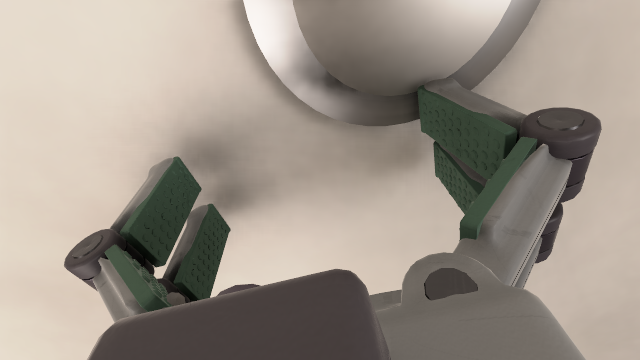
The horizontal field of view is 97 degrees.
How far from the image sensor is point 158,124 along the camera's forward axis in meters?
0.132

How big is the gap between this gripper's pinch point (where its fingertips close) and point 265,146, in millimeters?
27

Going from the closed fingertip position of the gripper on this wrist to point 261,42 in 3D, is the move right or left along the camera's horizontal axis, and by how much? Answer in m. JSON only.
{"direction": "left", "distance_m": 0.019}

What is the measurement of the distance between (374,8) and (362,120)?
4.4cm

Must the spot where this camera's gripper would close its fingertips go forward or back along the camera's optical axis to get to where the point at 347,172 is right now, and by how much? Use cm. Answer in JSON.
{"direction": "forward", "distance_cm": 2.0}

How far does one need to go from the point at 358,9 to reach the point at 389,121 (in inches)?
1.93

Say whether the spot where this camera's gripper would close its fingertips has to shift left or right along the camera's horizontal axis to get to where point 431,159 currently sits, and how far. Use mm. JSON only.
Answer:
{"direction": "right", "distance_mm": 64}

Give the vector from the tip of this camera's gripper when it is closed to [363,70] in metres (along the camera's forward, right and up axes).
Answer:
(-0.028, 0.019, 0.035)

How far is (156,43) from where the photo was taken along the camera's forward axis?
0.113 meters

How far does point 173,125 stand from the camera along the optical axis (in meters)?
0.133

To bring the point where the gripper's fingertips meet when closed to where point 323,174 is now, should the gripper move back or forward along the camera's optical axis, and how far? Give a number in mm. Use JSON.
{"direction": "forward", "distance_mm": 20}

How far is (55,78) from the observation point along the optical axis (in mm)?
117

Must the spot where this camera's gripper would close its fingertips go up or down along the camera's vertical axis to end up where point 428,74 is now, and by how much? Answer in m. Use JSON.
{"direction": "up", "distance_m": 0.034}

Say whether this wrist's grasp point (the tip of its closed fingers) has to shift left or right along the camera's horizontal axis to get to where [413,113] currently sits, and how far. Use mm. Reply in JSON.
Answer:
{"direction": "right", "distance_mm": 45}

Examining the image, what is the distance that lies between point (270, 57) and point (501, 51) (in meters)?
0.093

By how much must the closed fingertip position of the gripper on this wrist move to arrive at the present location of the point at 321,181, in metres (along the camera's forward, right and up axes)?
(0.023, 0.004, -0.008)

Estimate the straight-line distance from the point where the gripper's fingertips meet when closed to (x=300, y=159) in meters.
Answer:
0.016

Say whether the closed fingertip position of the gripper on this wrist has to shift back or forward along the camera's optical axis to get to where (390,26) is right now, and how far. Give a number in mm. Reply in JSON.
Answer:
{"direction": "back", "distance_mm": 36}

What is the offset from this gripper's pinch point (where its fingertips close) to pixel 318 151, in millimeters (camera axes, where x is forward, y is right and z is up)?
(11, 2, 8)

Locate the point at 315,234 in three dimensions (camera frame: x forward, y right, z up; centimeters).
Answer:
(18.2, -0.3, -3.5)
